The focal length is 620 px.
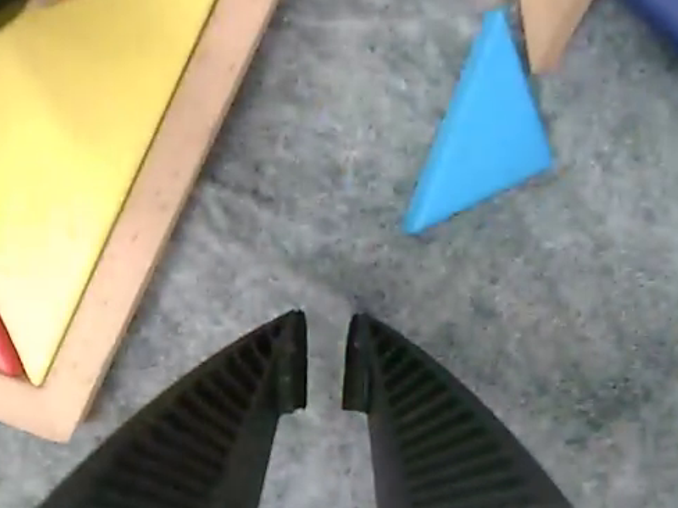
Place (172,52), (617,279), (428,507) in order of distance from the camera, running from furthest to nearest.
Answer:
(617,279), (172,52), (428,507)

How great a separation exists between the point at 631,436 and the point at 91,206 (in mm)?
133

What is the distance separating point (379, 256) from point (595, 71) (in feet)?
0.206

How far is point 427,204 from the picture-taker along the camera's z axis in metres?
0.130

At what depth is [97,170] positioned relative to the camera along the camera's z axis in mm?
125

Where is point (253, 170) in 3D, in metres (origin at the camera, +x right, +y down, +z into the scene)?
(-0.019, -0.018, 0.137)

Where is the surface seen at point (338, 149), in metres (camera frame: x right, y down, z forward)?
(0.000, -0.023, 0.136)

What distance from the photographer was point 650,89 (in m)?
0.138

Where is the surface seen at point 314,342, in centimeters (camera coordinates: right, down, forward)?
(-0.5, 2.0, 14.2)

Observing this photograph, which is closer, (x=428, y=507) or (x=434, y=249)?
(x=428, y=507)

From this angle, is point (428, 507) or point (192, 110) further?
point (192, 110)

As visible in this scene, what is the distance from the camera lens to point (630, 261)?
0.469ft

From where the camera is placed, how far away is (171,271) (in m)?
0.138

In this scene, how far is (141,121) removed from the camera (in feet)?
0.407

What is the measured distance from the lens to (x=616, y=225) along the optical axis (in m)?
0.142

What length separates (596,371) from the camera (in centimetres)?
14.7

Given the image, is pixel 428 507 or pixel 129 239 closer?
pixel 428 507

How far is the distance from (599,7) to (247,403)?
11.1cm

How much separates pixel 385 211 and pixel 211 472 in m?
0.069

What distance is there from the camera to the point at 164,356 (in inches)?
5.55

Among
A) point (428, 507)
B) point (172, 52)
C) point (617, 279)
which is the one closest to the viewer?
point (428, 507)

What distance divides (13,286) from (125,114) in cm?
4.1

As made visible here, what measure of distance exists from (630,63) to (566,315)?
0.191 feet
